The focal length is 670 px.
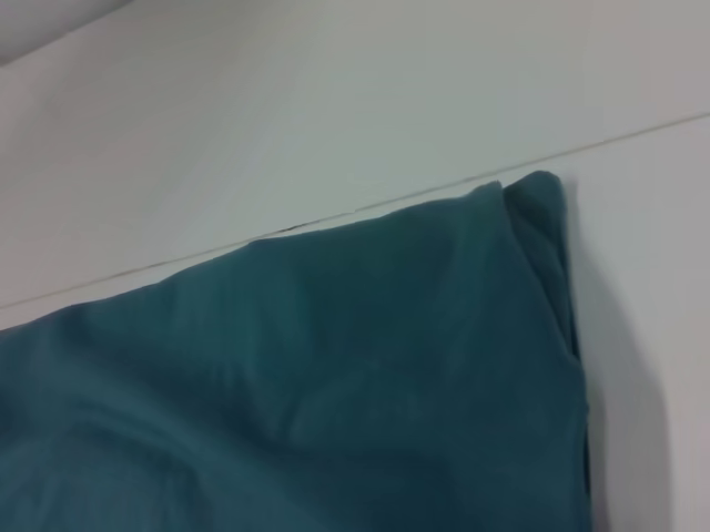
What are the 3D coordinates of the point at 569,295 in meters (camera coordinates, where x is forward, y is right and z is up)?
(0.289, 0.089, -0.012)

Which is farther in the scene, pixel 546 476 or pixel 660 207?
pixel 660 207

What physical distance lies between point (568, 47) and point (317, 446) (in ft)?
0.935

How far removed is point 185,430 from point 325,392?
79 mm

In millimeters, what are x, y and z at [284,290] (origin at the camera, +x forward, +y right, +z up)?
(374, -43, -13)

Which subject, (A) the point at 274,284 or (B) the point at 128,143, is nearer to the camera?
(A) the point at 274,284

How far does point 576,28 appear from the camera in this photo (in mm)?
423

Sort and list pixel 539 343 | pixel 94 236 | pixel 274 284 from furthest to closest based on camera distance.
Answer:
pixel 94 236 → pixel 274 284 → pixel 539 343

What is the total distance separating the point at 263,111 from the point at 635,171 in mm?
323

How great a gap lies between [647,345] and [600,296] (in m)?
0.031

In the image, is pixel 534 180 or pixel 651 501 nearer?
pixel 651 501

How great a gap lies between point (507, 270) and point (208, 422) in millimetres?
162

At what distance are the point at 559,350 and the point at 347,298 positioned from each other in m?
0.118

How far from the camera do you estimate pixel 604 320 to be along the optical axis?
27.6cm

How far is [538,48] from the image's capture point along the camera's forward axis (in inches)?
16.84

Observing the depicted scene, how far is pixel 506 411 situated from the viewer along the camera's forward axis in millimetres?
258

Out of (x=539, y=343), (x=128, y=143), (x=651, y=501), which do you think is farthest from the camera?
(x=128, y=143)

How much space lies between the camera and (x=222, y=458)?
31.2cm

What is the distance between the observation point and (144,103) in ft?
2.258

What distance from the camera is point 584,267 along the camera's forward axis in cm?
29.8

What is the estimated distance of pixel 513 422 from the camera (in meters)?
0.253

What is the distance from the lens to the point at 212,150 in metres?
0.548

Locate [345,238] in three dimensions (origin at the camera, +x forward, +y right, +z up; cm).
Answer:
(38.0, -0.9, 1.7)
